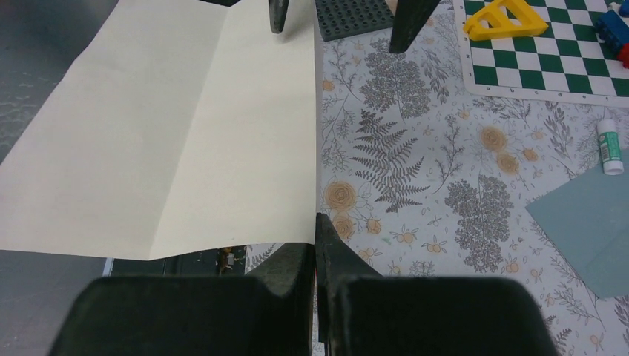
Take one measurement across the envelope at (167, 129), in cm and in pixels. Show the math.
Real span ≈ 12.2 cm
Edges: (27, 129), (316, 129)
Span in pixels = 316 − 27 = 289 px
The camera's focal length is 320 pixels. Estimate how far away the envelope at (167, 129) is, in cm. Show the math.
Depth = focal length × real span ÷ span in pixels = 320 × 12.2 ÷ 289 = 13.5 cm
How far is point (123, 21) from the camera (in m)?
0.182
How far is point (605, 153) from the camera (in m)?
0.438
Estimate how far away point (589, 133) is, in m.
0.465
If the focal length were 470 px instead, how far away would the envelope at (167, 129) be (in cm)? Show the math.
Depth = focal length × real span ÷ span in pixels = 470 × 12.2 ÷ 289 = 19.8 cm
